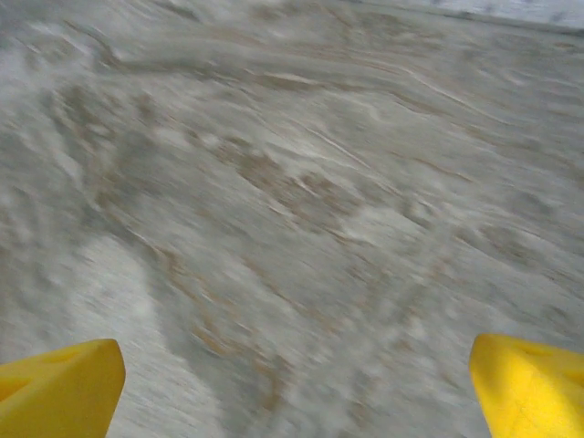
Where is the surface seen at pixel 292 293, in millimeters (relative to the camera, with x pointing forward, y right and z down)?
(227, -1, 47)

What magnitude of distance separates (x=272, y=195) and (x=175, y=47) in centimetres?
18.8

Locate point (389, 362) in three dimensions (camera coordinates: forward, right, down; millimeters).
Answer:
(207, 56, 84)

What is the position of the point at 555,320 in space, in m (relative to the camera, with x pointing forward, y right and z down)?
(0.217, 0.161, 0.062)

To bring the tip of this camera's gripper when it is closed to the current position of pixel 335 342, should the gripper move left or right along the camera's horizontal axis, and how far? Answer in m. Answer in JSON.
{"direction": "right", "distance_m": 0.024}

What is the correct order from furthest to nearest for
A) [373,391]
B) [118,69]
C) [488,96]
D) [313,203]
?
[118,69], [488,96], [313,203], [373,391]

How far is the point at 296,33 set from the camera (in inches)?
13.35

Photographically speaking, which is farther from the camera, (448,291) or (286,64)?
(286,64)

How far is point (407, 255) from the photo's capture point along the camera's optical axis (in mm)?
237

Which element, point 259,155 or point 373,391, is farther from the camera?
point 259,155

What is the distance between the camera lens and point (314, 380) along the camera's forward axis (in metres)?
0.20

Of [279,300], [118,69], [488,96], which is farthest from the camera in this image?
[118,69]

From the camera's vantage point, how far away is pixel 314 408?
198 millimetres

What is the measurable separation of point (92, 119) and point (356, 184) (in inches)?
8.79

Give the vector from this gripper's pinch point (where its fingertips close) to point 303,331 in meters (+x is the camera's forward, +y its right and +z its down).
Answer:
(0.123, 0.005, 0.033)

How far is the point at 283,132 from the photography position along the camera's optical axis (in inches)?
11.21

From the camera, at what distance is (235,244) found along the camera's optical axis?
0.796ft

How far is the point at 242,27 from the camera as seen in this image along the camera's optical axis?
13.54 inches

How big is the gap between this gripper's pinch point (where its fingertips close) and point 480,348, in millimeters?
47

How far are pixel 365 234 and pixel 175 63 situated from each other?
0.23m

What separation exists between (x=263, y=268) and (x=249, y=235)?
26mm

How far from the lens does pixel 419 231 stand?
24.5cm

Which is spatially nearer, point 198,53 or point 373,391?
point 373,391

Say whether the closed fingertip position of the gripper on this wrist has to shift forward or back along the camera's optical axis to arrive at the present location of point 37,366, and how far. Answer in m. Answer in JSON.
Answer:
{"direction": "back", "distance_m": 0.017}

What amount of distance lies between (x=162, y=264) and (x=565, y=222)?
0.913ft

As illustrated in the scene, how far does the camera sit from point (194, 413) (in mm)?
197

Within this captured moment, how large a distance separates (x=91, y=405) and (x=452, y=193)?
0.25 metres
